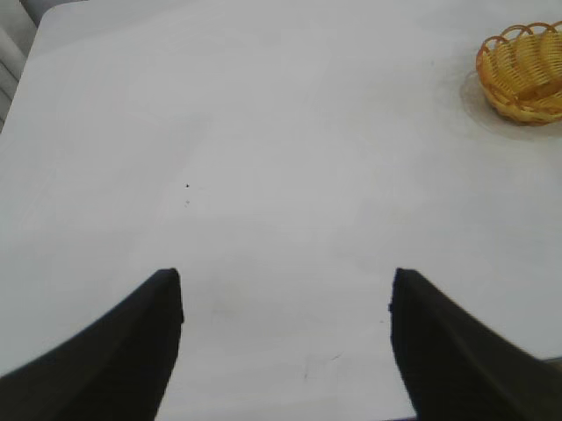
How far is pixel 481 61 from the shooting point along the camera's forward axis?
0.508 metres

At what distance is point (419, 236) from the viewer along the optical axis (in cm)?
42.1

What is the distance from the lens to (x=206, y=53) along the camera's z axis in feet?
1.949

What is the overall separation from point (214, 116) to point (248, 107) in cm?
4.0

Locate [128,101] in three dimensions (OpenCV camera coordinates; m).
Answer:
(-0.189, -0.117, 0.547)

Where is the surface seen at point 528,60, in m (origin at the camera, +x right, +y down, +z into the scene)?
(0.281, -0.162, 0.532)

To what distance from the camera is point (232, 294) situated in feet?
1.301

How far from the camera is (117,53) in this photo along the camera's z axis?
0.603 metres

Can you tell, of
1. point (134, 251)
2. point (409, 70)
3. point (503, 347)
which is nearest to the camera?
point (503, 347)

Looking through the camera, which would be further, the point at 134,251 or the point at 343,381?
the point at 134,251

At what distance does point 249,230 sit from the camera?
0.434 metres

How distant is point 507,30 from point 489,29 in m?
0.058

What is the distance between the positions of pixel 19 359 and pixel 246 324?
0.186 m

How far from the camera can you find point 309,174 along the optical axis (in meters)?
0.470

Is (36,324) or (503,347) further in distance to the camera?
(36,324)

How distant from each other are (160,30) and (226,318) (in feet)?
1.414

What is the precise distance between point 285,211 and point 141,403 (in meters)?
0.352

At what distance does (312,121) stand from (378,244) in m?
0.171

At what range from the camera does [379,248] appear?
41.6 cm

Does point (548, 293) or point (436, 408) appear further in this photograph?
point (548, 293)

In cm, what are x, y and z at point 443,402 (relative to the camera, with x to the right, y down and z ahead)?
(3.1, 4.0, 8.9)

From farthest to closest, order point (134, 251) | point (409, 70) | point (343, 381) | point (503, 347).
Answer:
point (409, 70) > point (134, 251) > point (343, 381) > point (503, 347)

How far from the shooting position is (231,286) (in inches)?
15.79
